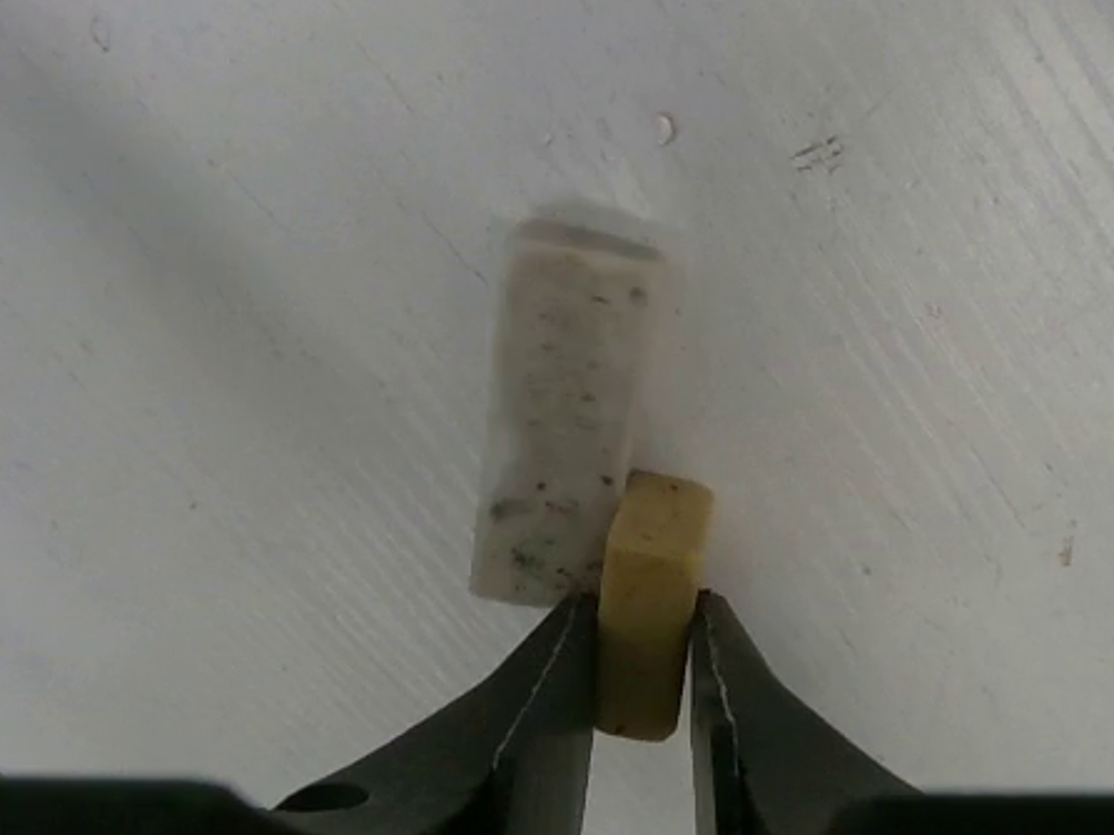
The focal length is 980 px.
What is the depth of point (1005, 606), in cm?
14.3
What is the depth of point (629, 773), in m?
0.169
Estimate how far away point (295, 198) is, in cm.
13.5
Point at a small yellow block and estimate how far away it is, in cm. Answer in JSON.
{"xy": [666, 514], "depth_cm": 13.6}
